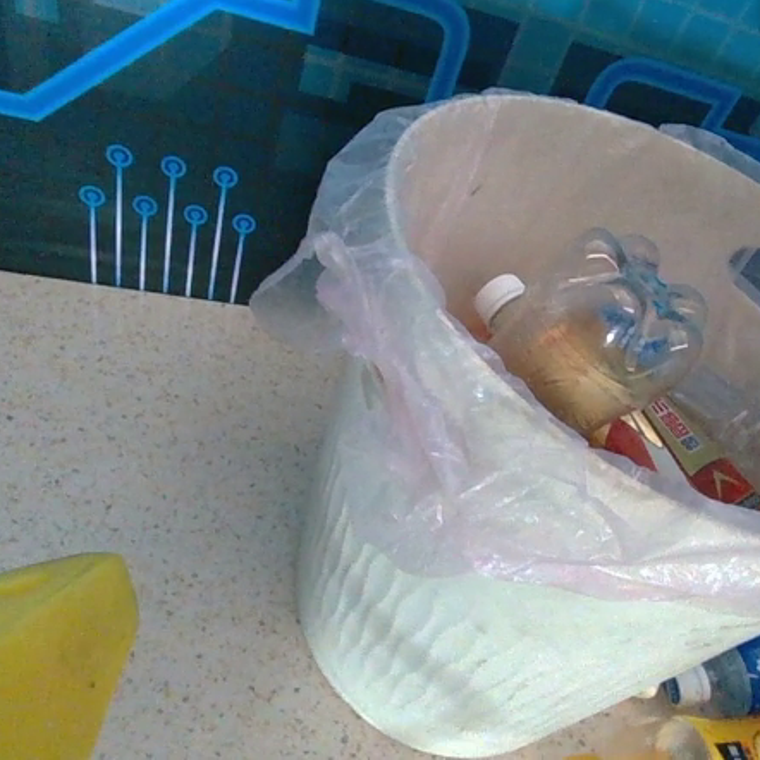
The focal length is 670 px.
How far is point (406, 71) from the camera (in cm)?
46.4
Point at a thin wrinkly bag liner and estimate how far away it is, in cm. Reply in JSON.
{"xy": [484, 485], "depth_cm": 17.9}
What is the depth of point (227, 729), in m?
0.37
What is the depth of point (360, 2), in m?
0.43
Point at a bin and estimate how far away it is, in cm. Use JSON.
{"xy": [473, 638], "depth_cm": 27.1}
